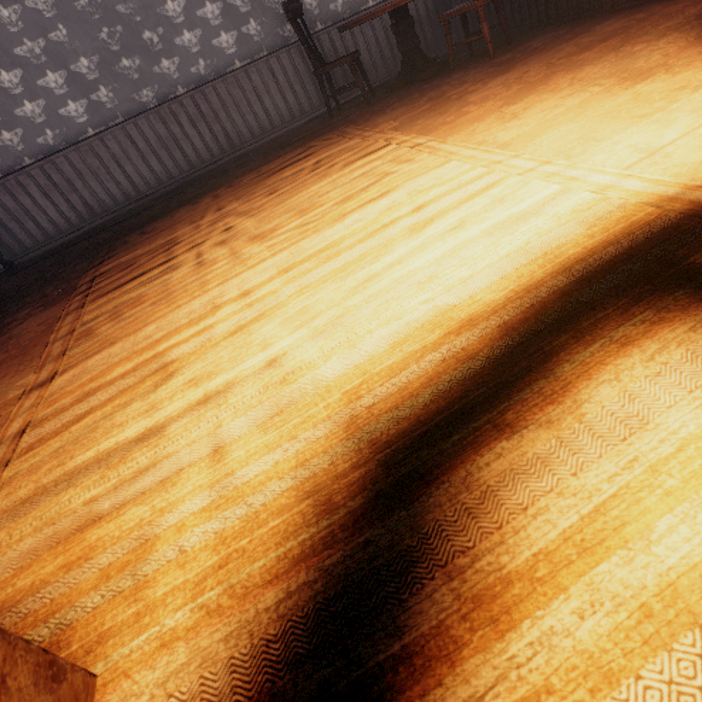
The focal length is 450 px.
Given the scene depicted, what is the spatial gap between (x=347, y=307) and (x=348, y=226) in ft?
2.42

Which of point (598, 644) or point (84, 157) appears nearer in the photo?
point (598, 644)

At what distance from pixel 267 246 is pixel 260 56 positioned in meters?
4.77

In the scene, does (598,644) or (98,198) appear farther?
(98,198)

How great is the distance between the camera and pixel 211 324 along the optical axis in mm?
1961

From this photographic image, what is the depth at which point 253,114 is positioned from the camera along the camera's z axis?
6.07 m

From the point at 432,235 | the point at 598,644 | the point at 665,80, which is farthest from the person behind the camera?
the point at 665,80

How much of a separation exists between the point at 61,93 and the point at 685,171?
6.53m

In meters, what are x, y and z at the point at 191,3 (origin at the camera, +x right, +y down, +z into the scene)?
(-1.91, -4.19, 5.35)

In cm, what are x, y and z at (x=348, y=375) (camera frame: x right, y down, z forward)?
(0, 7, 130)

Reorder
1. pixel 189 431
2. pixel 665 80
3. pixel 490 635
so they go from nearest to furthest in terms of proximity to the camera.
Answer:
pixel 490 635 < pixel 189 431 < pixel 665 80

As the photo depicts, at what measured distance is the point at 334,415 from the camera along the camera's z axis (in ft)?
3.95

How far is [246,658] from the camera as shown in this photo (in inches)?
33.3

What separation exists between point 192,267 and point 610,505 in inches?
97.6

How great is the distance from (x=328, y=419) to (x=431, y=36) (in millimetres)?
7027

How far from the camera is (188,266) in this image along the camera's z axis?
275 cm

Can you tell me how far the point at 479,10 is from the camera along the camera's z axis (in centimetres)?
405

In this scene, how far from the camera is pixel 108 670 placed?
95cm

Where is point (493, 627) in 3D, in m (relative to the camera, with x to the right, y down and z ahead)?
(0.22, 0.42, 0.71)

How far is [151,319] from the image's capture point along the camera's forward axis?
2.31m

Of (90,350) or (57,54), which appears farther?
(57,54)

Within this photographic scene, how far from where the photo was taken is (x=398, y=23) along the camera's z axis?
4.74m

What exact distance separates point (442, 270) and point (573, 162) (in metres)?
0.85
